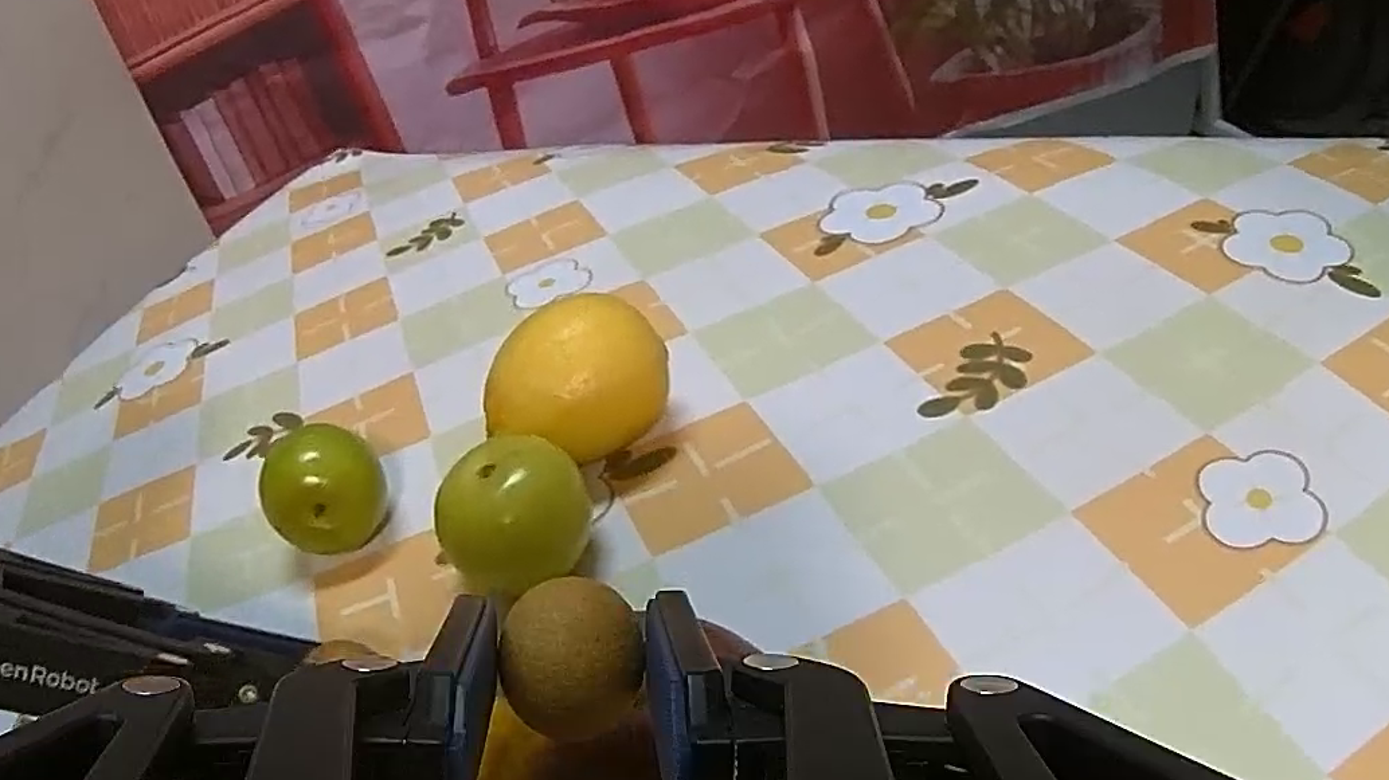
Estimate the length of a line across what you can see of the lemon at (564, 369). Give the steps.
Physical size ≈ 5.7 cm
Endpoints: (500, 349), (666, 401)
Size in the image = √((666 - 500)² + (401 - 349)²) = 174 px
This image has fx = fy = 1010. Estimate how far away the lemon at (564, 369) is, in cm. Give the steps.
Distance = focal length · physical size / size in the image = 1010 · 5.7 / 174 = 33.1 cm
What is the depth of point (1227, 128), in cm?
112.5
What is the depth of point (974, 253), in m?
0.375
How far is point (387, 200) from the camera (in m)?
0.630
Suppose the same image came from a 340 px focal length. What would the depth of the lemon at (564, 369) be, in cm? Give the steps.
Distance = focal length · physical size / size in the image = 340 · 5.7 / 174 = 11.1 cm
